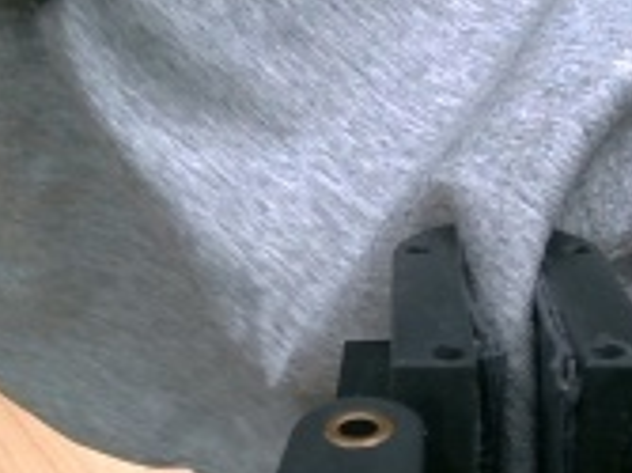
Question: Give the depth of the cloth seen at column 266, row 107 relative to the camera. (in centimeters) Roughly is fine.
Answer: 18

Question: Is the camera more than 10 cm away from the point at column 304, row 172? Answer yes or no.
Answer: Yes.

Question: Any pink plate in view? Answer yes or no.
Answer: No.

Question: Need depth of the point at column 213, row 399 from the camera. (in centimeters) Roughly is fine.
Answer: 19

